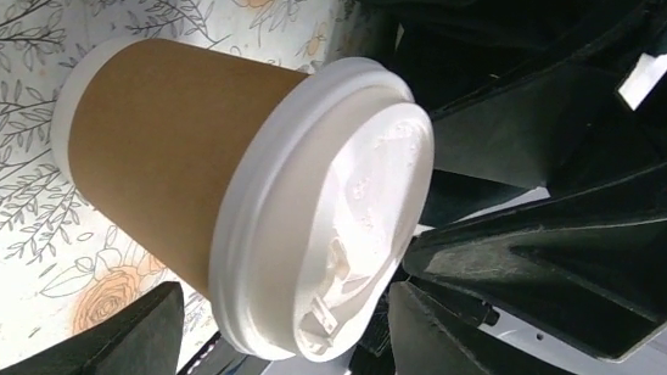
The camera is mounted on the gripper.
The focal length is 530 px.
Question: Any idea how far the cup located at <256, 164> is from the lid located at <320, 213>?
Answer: approximately 1.9 centimeters

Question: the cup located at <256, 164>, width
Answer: approximately 7.9 centimeters

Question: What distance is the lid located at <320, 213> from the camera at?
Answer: approximately 12.5 centimeters

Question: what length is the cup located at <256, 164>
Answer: approximately 11.2 centimeters

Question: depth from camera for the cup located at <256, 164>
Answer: approximately 12.2 centimeters

